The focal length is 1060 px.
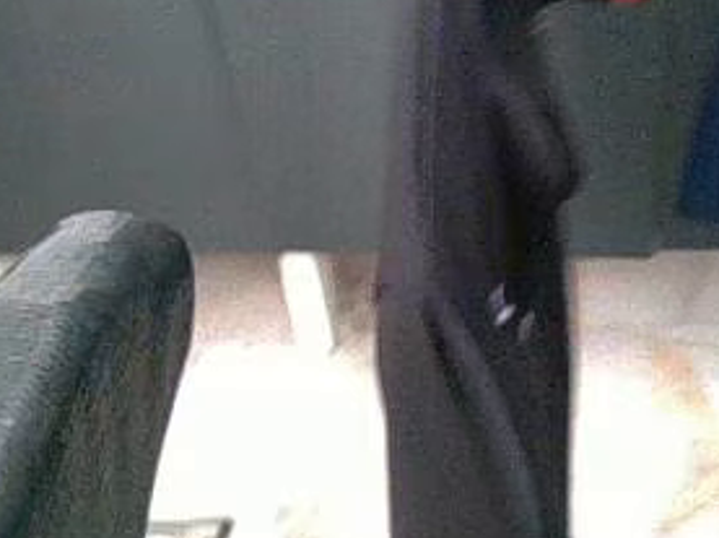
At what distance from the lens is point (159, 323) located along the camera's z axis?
0.293 ft

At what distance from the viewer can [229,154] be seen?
39.33 inches

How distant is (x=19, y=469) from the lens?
0.07 metres

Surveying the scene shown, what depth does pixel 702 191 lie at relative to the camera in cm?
53.8

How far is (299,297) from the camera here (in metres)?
1.26

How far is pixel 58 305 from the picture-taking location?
77mm

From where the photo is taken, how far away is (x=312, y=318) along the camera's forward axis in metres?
1.23

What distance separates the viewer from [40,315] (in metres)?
0.08
